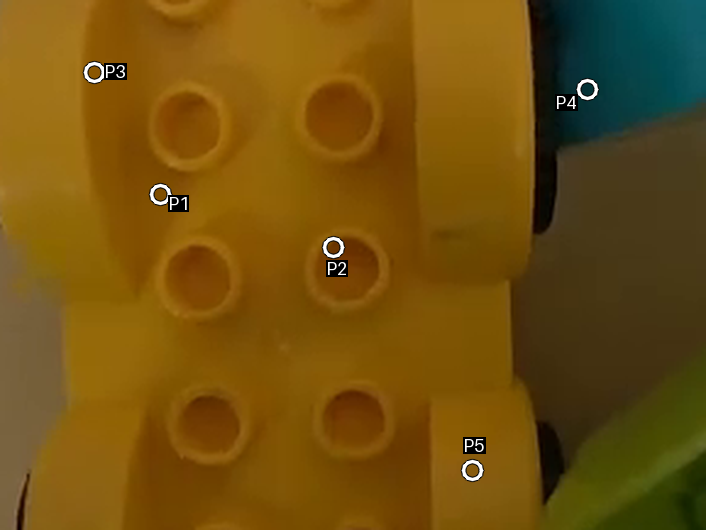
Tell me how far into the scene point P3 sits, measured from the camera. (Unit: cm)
9.9 cm, roughly.
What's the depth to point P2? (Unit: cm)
Its depth is about 10.4 cm.
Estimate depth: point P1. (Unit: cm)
About 10.6 cm from the camera.
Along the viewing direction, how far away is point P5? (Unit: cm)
9.5 cm, roughly.
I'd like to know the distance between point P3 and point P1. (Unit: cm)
~1.5 cm
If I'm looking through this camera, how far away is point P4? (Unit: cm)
I'd estimate 11.4 cm.
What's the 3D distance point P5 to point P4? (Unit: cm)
4.8 cm or so.
